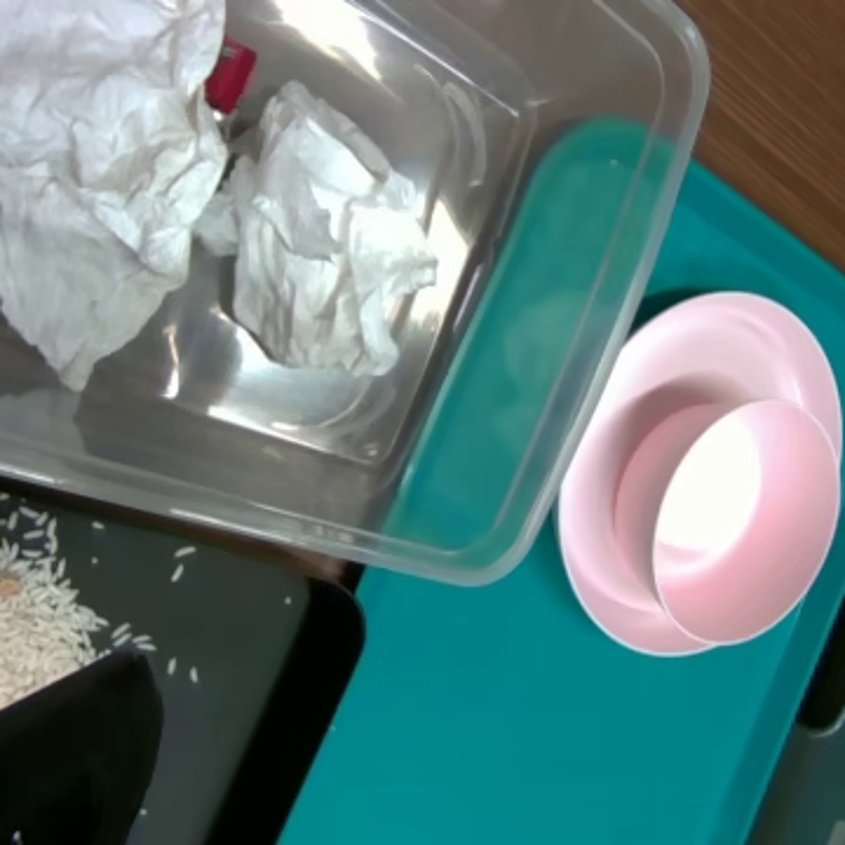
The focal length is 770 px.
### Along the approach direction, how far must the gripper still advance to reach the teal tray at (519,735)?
20 cm from the fingertips.

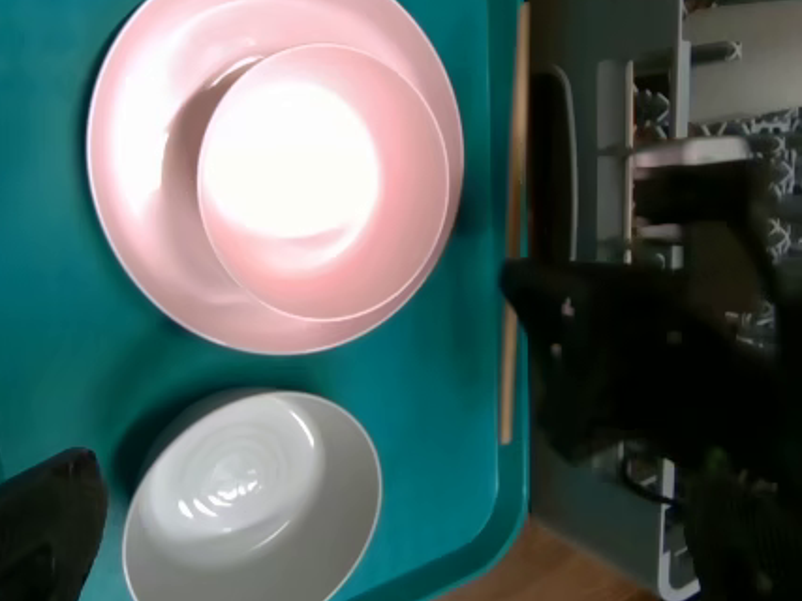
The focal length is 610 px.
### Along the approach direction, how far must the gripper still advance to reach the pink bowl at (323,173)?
23 cm from the fingertips.

